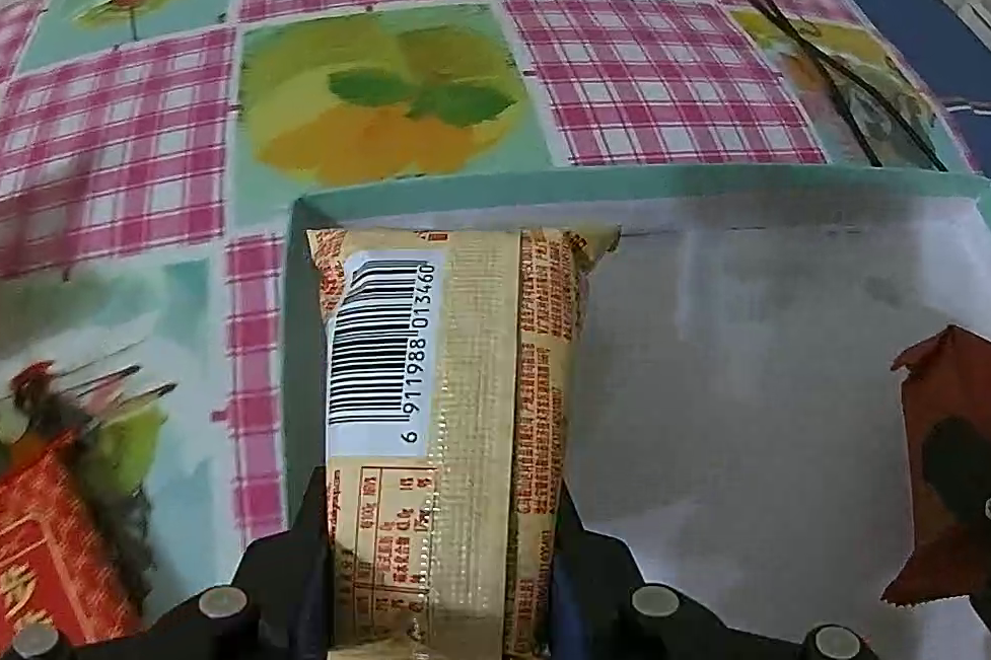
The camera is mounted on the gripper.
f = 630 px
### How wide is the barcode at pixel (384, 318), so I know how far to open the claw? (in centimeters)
The barcode at pixel (384, 318): about 1.7 cm.

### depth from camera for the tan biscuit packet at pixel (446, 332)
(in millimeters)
107 mm from the camera.

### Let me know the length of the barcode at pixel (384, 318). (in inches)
around 1.2 in

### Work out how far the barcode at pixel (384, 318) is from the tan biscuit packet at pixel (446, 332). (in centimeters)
About 1.1 cm.

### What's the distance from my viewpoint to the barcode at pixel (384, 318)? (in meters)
0.109 m, roughly.

